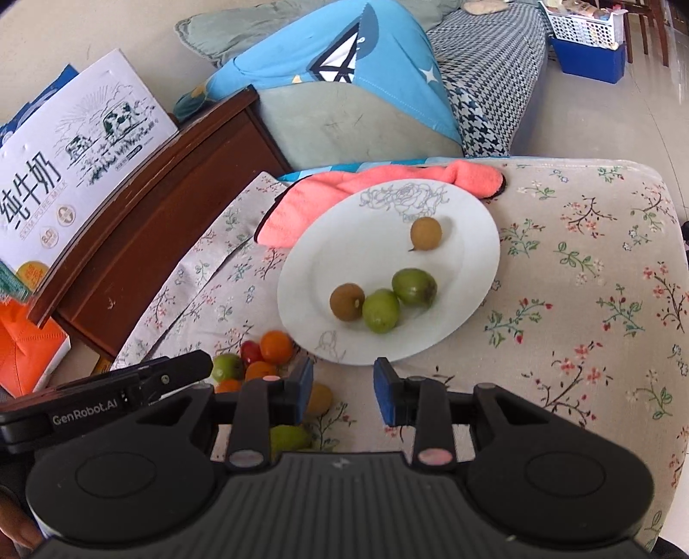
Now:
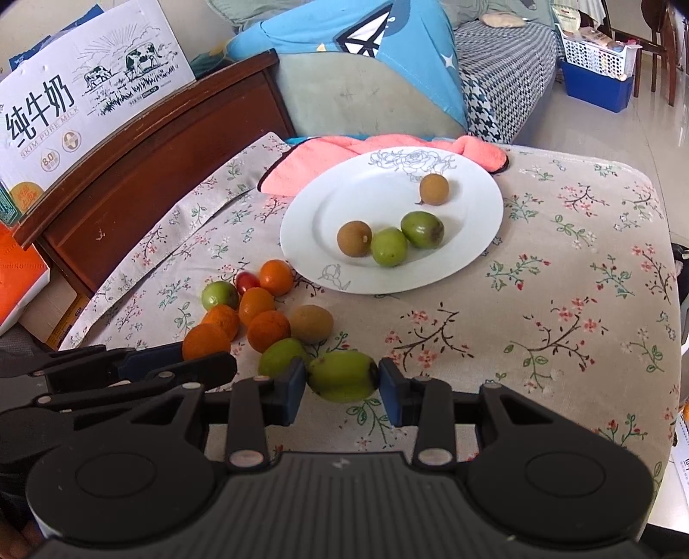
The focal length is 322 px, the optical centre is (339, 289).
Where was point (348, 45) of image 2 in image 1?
[322, 74]
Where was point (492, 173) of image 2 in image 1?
[489, 199]
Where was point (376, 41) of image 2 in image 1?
[350, 65]
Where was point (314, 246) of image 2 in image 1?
[310, 309]
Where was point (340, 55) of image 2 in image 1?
[317, 84]
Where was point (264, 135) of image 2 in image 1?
[257, 176]
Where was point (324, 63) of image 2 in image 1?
[303, 95]
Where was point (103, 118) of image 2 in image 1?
[92, 187]
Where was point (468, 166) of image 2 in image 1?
[461, 197]
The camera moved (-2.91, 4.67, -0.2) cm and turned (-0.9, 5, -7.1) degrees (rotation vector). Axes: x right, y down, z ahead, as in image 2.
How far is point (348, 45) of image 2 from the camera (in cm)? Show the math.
In image 1: (322, 74)
Lens distortion: too large to triangulate
Estimated depth ≈ 36.0 cm
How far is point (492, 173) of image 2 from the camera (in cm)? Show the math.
In image 1: (489, 199)
Lens distortion: too large to triangulate
Estimated depth ≈ 30.2 cm
